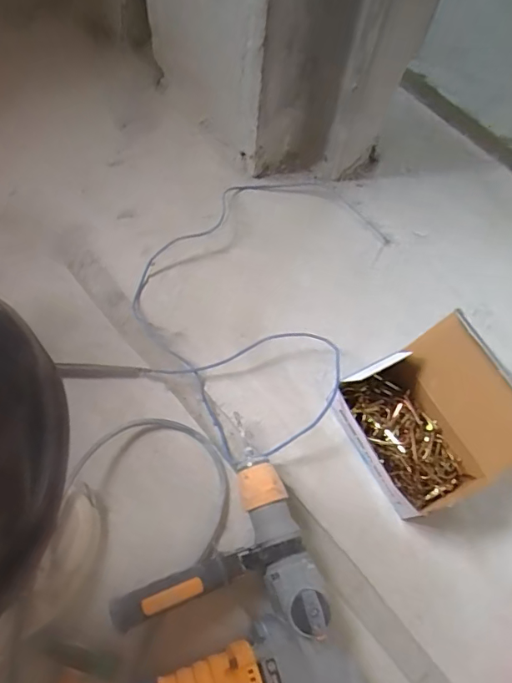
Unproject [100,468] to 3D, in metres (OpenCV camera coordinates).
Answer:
(-0.207, 0.169, 0.617)

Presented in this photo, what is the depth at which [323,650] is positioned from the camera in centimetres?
47.8

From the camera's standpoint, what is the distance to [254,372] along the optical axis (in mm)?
685

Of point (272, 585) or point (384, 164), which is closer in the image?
point (272, 585)

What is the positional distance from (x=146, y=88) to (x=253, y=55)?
0.359 m

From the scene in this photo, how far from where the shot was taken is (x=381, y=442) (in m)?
0.607

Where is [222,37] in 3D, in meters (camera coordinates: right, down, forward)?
(-0.049, -0.431, 0.707)

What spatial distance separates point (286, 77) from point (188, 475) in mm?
661

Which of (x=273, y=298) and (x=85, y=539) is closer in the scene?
(x=85, y=539)

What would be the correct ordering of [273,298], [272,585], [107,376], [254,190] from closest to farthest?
[272,585] < [107,376] < [273,298] < [254,190]

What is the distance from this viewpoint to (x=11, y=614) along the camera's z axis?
0.488m

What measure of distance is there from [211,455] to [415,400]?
275mm

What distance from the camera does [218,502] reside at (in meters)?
0.591

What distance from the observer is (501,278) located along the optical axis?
2.492 feet

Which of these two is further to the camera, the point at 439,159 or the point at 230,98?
the point at 439,159

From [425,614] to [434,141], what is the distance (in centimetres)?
73.7

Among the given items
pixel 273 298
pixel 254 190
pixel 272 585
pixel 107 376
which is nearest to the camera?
pixel 272 585

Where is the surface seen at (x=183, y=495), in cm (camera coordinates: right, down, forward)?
(-9.4, 19.7, 59.7)

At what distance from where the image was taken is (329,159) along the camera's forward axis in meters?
0.837

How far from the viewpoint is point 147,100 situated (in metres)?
0.951

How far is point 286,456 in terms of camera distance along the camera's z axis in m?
0.625

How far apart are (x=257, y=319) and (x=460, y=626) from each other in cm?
47.4

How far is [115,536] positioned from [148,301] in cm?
33.9
